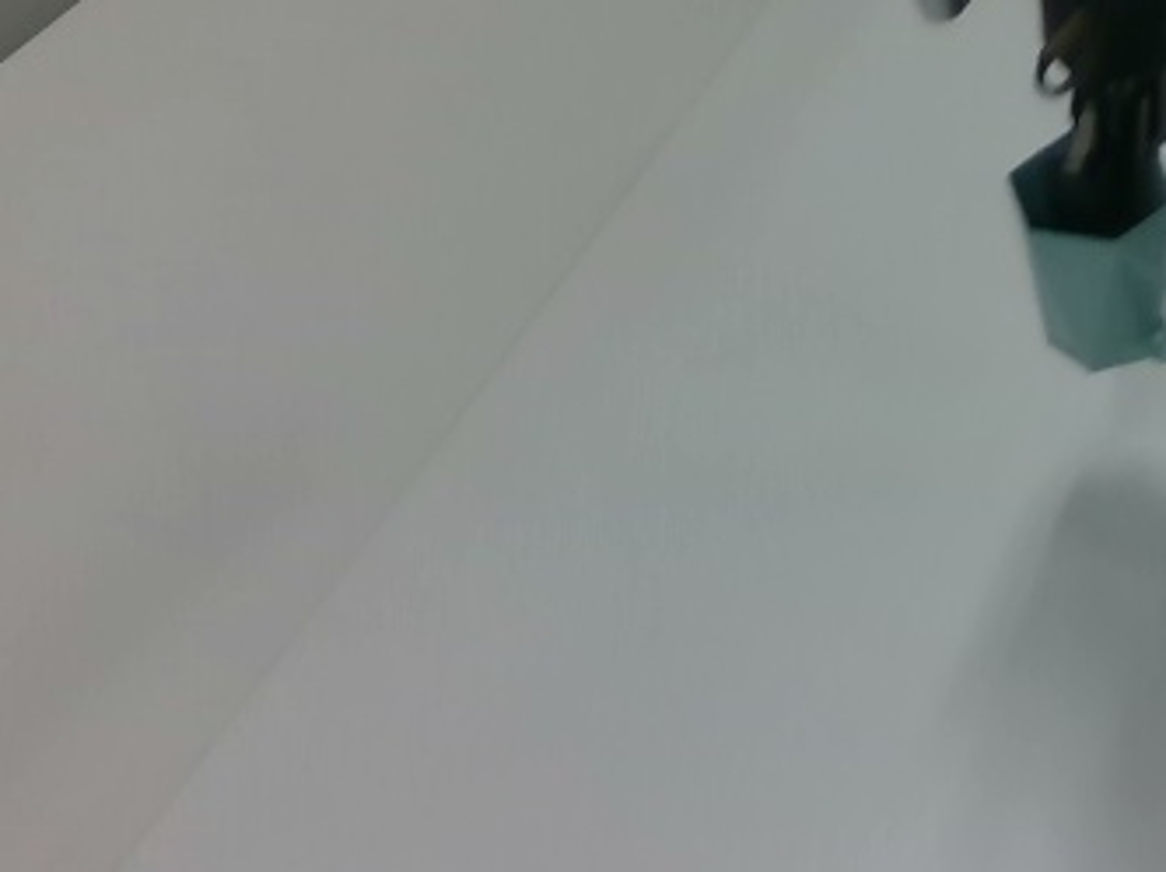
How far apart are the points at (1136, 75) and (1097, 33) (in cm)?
5.2
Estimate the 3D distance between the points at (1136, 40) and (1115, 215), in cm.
12.1
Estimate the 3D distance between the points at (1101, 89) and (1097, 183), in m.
0.046
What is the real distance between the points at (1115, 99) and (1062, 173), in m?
0.042
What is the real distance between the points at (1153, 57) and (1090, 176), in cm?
6.2
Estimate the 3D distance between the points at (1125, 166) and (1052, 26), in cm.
9.1
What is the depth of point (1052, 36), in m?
1.000
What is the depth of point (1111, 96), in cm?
100.1
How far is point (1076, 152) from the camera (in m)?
1.003
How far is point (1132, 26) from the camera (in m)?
0.971
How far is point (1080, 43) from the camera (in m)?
0.986
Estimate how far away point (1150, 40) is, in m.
0.978
